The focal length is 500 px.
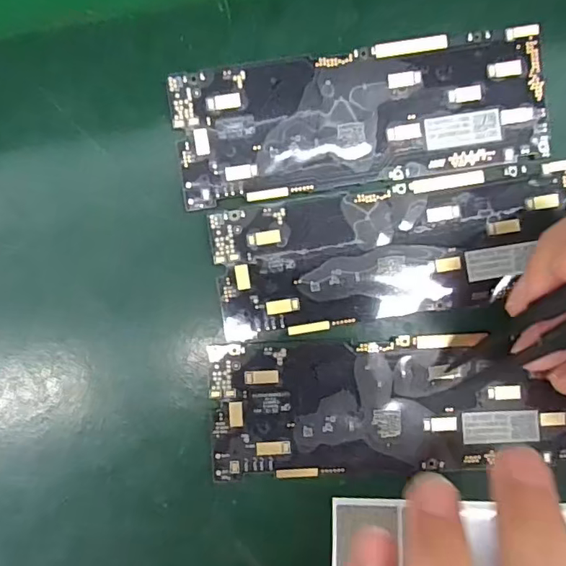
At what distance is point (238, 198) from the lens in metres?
0.172

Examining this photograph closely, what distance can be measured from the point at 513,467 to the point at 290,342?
7.4cm

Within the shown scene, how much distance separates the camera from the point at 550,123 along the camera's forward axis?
176 millimetres

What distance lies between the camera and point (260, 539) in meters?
0.167

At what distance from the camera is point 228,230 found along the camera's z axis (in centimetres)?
17.0

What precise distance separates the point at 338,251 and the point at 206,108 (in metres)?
0.066

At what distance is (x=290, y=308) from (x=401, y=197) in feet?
0.176

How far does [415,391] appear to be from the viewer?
0.171 meters

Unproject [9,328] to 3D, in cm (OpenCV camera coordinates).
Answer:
(-9.8, 1.6, 17.4)

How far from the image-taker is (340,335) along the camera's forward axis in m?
0.171

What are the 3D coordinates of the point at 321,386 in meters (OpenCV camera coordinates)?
(0.013, 0.035, 0.170)

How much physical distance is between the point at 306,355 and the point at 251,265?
0.036 m

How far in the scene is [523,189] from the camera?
17.5 centimetres

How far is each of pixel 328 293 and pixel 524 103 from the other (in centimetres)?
9.2

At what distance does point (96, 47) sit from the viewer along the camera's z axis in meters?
0.169

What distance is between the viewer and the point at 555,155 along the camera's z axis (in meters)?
0.178

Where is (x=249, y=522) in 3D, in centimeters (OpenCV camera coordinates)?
(-1.1, 8.0, 16.7)

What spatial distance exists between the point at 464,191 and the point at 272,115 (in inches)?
2.77
